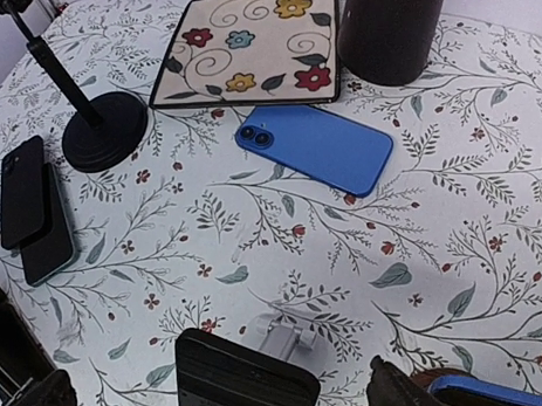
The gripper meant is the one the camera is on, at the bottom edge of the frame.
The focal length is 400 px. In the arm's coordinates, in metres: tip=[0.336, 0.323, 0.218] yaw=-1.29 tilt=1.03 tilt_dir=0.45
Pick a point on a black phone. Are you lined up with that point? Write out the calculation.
Black phone: pixel (247, 403)
Going straight down, the gripper lands at: (272, 399)
Gap right in the image ≈ -0.014 m
Gap up in the image ≈ -0.001 m
Image right, in the arm's axes = (cos(yaw), sin(yaw)) = (cos(-1.29), sin(-1.29)) = (0.277, -0.961)
Image up, in the arm's axes = (-sin(yaw), cos(yaw)) = (0.961, 0.277)
Move = gap right · image right + gap up · image up = -0.014 · (0.277, -0.961) + (-0.001) · (0.961, 0.277) = (-0.005, 0.013) m
Goal = tip + move = (0.336, 0.323) + (-0.005, 0.013) = (0.331, 0.336) m
Length of the move = √((-0.005)² + 0.013²) = 0.014 m
Lined up (within 0.02 m)? 0.014 < 0.02, so yes
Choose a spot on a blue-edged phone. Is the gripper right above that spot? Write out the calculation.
Blue-edged phone: pixel (323, 145)
Going straight down, the gripper lands at: (272, 399)
Gap right in the image ≈ 0.047 m
Gap up in the image ≈ 0.221 m
Image right, in the arm's axes = (cos(yaw), sin(yaw)) = (cos(-1.29), sin(-1.29)) = (0.277, -0.961)
Image up, in the arm's axes = (-sin(yaw), cos(yaw)) = (0.961, 0.277)
Move = gap right · image right + gap up · image up = 0.047 · (0.277, -0.961) + 0.221 · (0.961, 0.277) = (0.225, 0.016) m
Goal = tip + move = (0.336, 0.323) + (0.225, 0.016) = (0.561, 0.339) m
Length of the move = √(0.225² + 0.016²) = 0.226 m
Lined up (within 0.02 m)? 0.226 ≥ 0.02, so no
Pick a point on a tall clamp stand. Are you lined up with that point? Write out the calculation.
Tall clamp stand: pixel (107, 128)
Going straight down, the gripper lands at: (272, 399)
Gap right in the image ≈ -0.183 m
Gap up in the image ≈ 0.291 m
Image right, in the arm's axes = (cos(yaw), sin(yaw)) = (cos(-1.29), sin(-1.29)) = (0.277, -0.961)
Image up, in the arm's axes = (-sin(yaw), cos(yaw)) = (0.961, 0.277)
Move = gap right · image right + gap up · image up = -0.183 · (0.277, -0.961) + 0.291 · (0.961, 0.277) = (0.229, 0.256) m
Goal = tip + move = (0.336, 0.323) + (0.229, 0.256) = (0.565, 0.579) m
Length of the move = √(0.229² + 0.256²) = 0.343 m
Lined up (within 0.02 m)? 0.343 ≥ 0.02, so no
